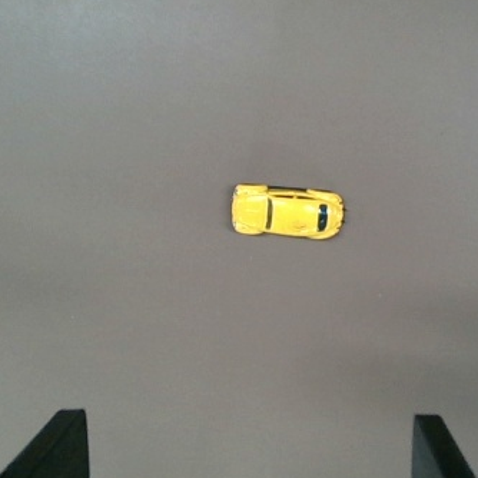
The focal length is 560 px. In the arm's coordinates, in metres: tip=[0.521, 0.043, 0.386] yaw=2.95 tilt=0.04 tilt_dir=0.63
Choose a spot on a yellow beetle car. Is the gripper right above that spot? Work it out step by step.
Yellow beetle car: at (308, 213)
Where the gripper would land: (286, 232)
Offset right in the image ≈ 0.021 m
Offset up in the image ≈ 0.017 m
Image right, in the arm's axes = (cos(yaw), sin(yaw)) = (cos(2.95), sin(2.95)) = (-0.982, 0.190)
Image up, in the arm's axes = (-sin(yaw), cos(yaw)) = (-0.190, -0.982)
Move = offset right × image right + offset up × image up = 0.021 × (-0.982, 0.190) + 0.017 × (-0.190, -0.982) = (-0.024, -0.013) m
Goal = tip + move = (0.521, 0.043) + (-0.024, -0.013) = (0.497, 0.030) m
Length of the move = √((-0.024)² + (-0.013)²) = 0.027 m
Lined up (within 0.02 m)? 0.027 ≥ 0.02, so no
